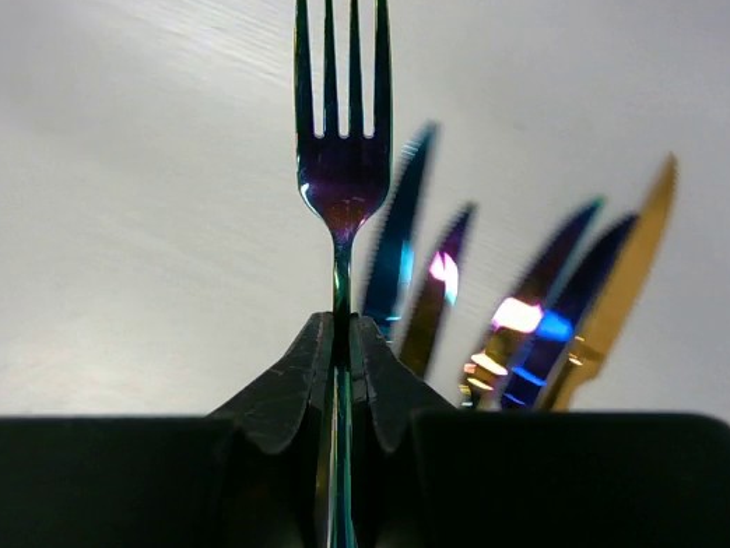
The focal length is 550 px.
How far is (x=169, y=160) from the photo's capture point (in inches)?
9.97

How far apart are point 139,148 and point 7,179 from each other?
0.065 m

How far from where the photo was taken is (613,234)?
0.270m

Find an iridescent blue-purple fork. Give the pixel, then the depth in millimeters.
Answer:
(343, 168), 137 millimeters

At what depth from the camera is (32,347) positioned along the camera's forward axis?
0.853 feet

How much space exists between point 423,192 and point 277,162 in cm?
7.0

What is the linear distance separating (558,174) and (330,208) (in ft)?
0.546

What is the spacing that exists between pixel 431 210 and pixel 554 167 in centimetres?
6.2

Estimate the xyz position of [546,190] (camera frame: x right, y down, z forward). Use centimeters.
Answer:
(8.6, -4.0, 26.6)

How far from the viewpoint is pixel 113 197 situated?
0.254m

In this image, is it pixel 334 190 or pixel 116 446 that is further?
pixel 334 190

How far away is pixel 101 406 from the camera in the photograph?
0.266m

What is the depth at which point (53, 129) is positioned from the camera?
248 mm

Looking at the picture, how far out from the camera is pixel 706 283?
0.906 ft

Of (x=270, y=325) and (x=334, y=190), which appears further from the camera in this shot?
(x=270, y=325)

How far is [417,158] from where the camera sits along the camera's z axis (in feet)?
0.853

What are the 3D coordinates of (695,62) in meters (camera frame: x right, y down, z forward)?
(0.157, -0.101, 0.262)

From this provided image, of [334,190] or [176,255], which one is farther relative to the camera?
[176,255]
